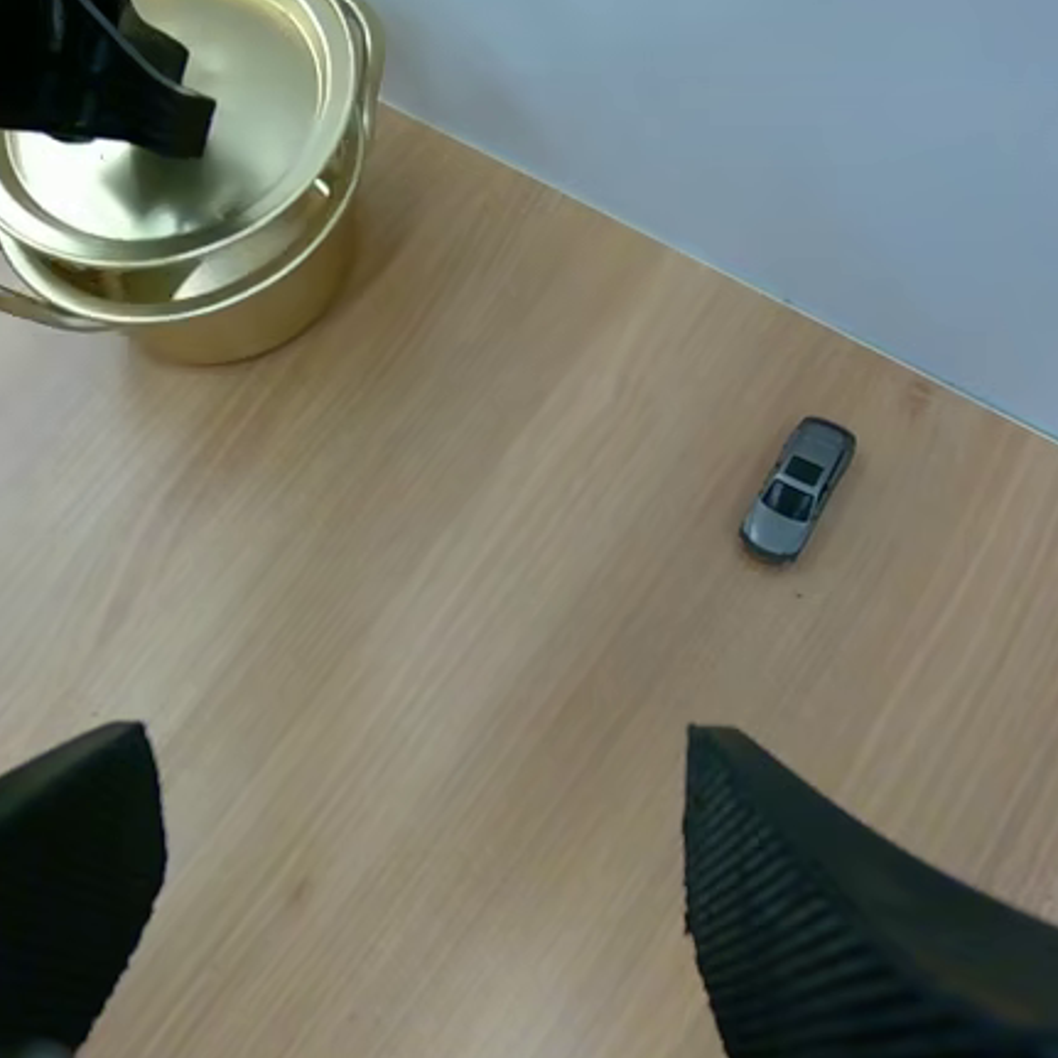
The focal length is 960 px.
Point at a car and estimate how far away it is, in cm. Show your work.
Position in the image: (821, 450)
Opposite edges: (761, 558), (833, 424)
Apparent span = sqrt((833 - 761)^2 + (558 - 424)^2) = 152 px
Physical span ≈ 6.5 cm
Distance from the camera = focal length * physical span / apparent span = 960 * 6.5 / 152 = 41.1 cm
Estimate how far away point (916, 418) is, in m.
0.417
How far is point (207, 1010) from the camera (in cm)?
34.9
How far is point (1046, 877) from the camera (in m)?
0.342
